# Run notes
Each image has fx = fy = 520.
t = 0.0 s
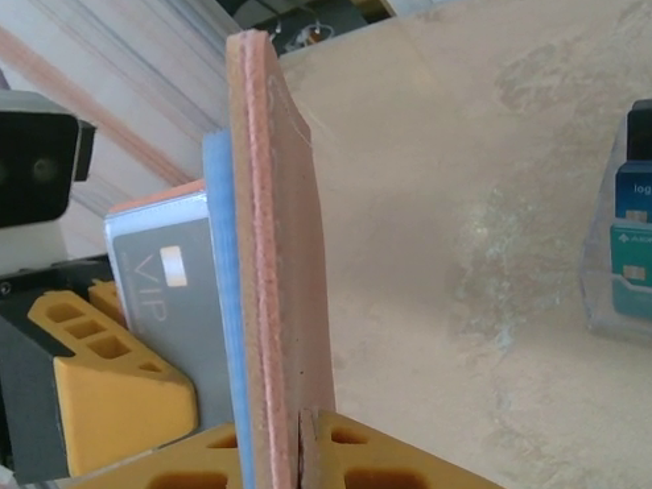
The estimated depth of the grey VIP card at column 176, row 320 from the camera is 14 cm.
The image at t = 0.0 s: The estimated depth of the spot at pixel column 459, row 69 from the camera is 55 cm.
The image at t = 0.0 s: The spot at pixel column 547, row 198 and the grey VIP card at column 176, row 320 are 34 cm apart.
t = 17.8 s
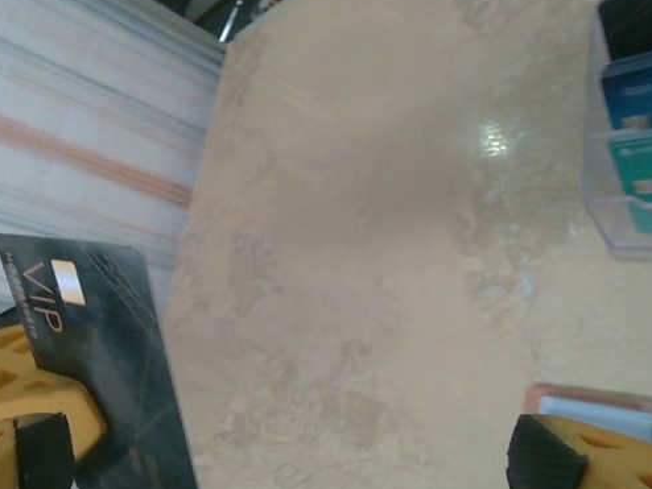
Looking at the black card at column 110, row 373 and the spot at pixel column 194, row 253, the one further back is the spot at pixel column 194, row 253.
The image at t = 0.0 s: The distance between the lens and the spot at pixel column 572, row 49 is 47 cm.
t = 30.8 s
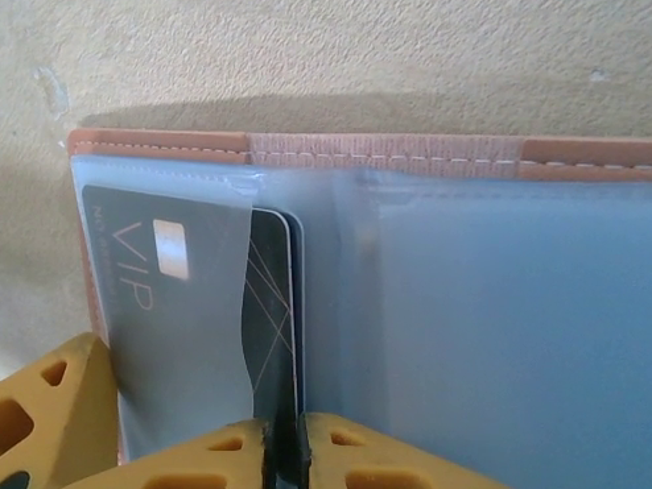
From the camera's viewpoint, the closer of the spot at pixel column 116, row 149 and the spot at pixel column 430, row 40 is the spot at pixel column 430, row 40.
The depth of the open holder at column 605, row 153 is 7 cm.
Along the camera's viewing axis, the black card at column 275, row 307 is 9 cm out.
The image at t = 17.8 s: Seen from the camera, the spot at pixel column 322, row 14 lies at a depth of 63 cm.
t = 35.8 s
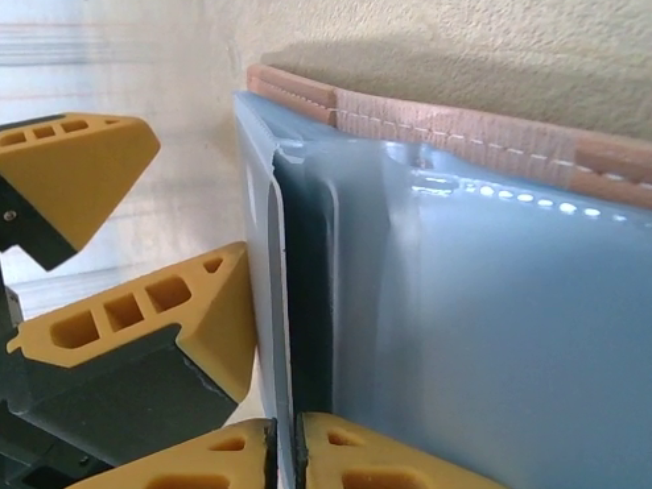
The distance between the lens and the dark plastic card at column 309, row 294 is 11 cm.
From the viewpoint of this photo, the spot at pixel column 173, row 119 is 24 cm away.
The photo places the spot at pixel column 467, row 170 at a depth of 7 cm.
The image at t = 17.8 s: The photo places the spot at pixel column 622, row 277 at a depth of 29 cm.
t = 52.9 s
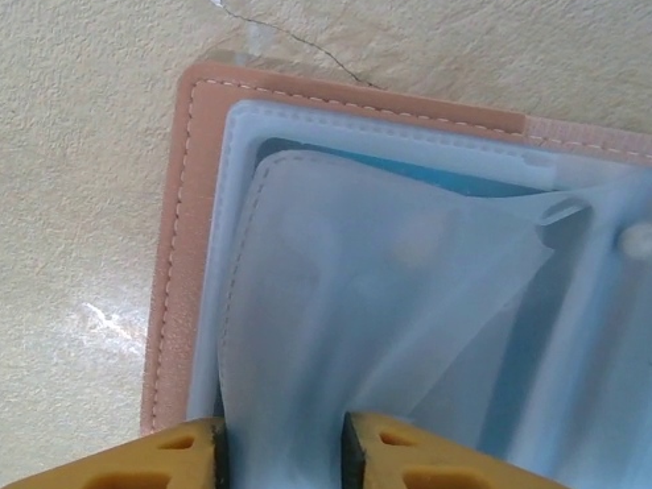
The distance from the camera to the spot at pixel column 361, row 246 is 9 cm.
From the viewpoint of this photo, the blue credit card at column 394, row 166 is 9 cm away.
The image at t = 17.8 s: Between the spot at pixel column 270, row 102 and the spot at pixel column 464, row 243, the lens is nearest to the spot at pixel column 464, row 243.
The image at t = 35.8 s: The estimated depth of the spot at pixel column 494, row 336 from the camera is 7 cm.
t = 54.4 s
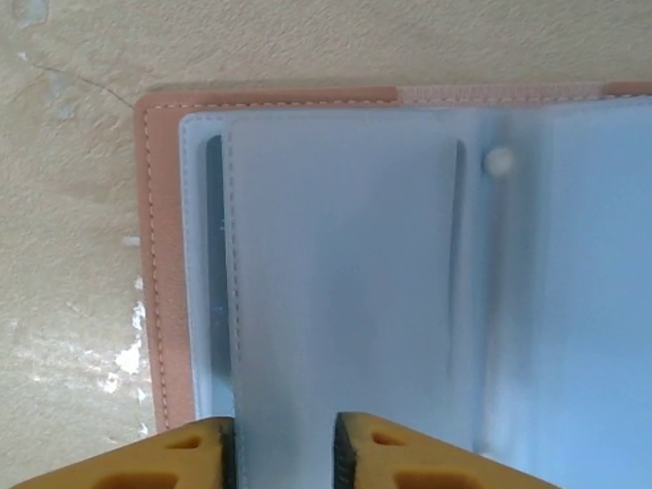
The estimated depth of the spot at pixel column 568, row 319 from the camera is 12 cm.
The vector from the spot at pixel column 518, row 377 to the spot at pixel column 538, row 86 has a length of 7 cm.
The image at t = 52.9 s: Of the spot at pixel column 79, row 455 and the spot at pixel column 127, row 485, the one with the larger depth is the spot at pixel column 79, row 455.
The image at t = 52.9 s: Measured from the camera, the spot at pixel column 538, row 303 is 9 cm away.
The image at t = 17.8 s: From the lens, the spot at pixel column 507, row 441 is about 31 cm away.
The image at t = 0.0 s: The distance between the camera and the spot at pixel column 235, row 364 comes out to 6 cm.
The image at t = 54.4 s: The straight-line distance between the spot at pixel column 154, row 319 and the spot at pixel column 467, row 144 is 8 cm.
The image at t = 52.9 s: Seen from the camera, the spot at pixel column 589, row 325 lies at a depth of 9 cm.
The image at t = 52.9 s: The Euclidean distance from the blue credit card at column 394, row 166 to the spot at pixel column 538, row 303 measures 3 cm.
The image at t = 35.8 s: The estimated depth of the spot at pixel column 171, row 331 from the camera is 12 cm.
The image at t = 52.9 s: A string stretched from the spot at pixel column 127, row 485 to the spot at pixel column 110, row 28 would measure 8 cm.
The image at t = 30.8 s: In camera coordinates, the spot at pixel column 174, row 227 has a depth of 10 cm.
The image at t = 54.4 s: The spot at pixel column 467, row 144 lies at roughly 12 cm from the camera.
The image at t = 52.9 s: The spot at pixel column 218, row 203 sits 9 cm from the camera.
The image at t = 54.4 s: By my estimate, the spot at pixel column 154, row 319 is 13 cm from the camera.
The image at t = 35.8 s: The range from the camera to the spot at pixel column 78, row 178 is 21 cm.
